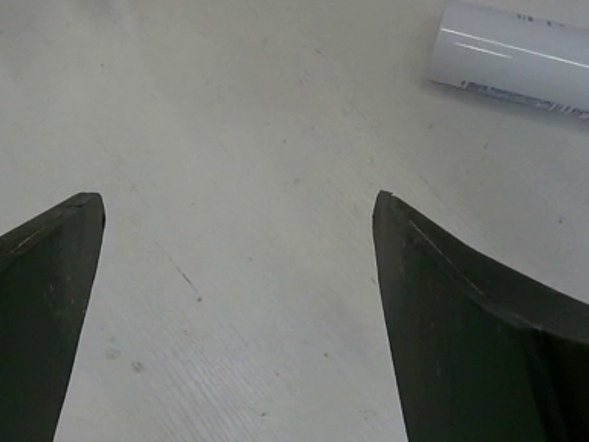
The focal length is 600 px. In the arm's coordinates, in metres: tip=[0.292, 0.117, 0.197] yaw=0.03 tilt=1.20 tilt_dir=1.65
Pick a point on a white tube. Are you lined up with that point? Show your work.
White tube: pixel (553, 66)
Going straight down, the gripper lands at: (290, 276)
Gap right in the picture ~ 0.133 m
Gap up in the picture ~ 0.097 m
Picture right, in the arm's axes = (cos(yaw), sin(yaw)) = (cos(0.03), sin(0.03)) = (1.000, 0.030)
Picture up, in the arm's axes = (-sin(yaw), cos(yaw)) = (-0.030, 1.000)
Move = gap right * picture right + gap up * picture up = 0.133 * (1.000, 0.030) + 0.097 * (-0.030, 1.000) = (0.130, 0.101) m
Goal = tip + move = (0.292, 0.117) + (0.130, 0.101) = (0.422, 0.218) m
Length of the move = sqrt(0.130**2 + 0.101**2) = 0.165 m
Lined up (within 0.02 m)? 0.165 >= 0.02, so no
